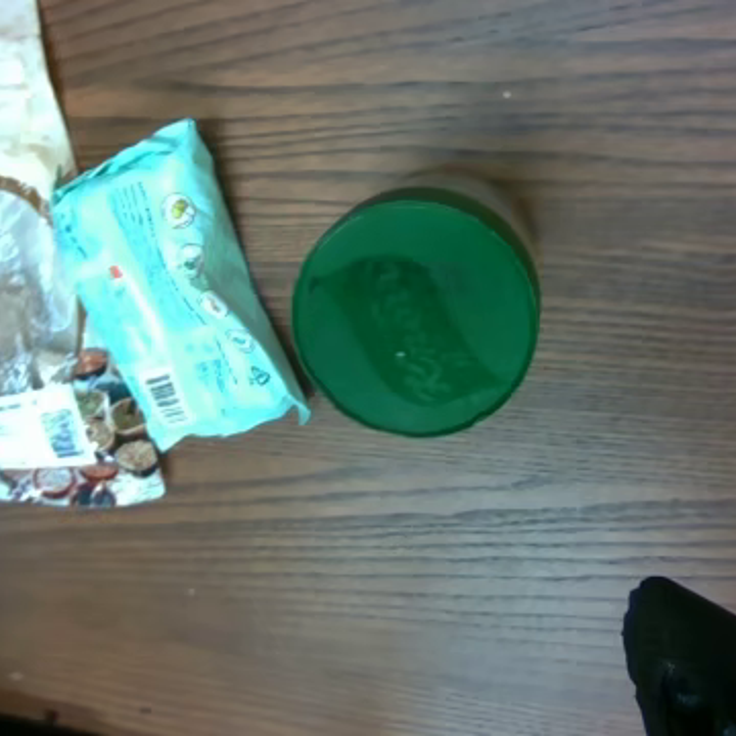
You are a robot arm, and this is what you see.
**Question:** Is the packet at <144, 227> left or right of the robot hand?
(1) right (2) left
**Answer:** 2

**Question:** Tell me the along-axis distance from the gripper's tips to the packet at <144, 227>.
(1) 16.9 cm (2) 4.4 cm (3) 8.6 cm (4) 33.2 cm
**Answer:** 1

